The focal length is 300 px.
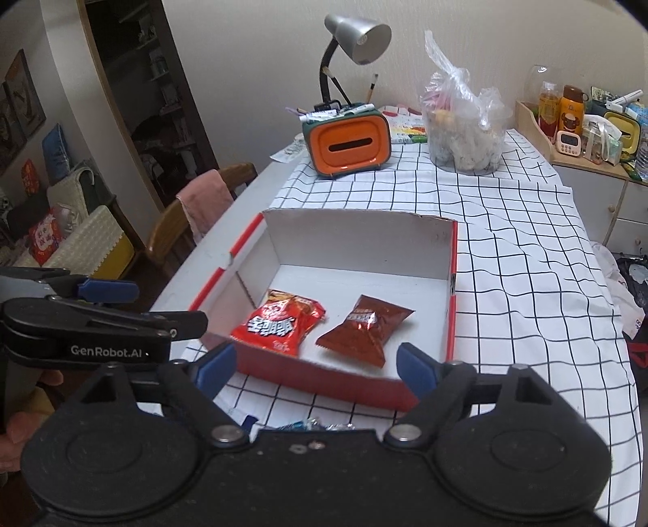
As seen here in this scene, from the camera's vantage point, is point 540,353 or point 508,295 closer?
point 540,353

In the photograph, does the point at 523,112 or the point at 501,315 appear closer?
the point at 501,315

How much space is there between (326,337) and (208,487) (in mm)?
310

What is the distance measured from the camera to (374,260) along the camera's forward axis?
435 millimetres

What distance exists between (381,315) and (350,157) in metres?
0.44

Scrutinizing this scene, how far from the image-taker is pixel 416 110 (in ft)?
2.96

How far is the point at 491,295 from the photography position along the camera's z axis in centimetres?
37.2

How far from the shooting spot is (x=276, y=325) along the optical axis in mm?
376

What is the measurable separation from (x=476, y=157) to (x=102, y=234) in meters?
1.96

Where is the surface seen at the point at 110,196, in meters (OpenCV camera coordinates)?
(-1.401, -0.537, 1.633)

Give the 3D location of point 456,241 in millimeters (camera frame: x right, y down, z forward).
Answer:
(154, -39, 312)

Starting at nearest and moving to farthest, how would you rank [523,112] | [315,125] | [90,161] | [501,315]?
[501,315], [315,125], [523,112], [90,161]

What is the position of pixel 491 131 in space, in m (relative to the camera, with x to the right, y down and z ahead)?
(0.381, -0.317, 0.529)

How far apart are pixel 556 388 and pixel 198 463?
38.2 centimetres

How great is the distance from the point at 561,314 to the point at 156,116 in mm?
3877

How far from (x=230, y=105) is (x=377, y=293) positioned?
1.06 m

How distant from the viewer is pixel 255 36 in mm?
822

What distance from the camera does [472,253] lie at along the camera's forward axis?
17.22 inches

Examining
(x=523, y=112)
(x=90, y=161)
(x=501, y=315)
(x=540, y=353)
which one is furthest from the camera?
(x=90, y=161)

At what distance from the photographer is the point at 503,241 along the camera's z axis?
42.8 cm

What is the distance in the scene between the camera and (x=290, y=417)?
32.1 cm

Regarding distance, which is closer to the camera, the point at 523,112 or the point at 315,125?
the point at 315,125

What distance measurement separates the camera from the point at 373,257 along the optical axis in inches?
16.95
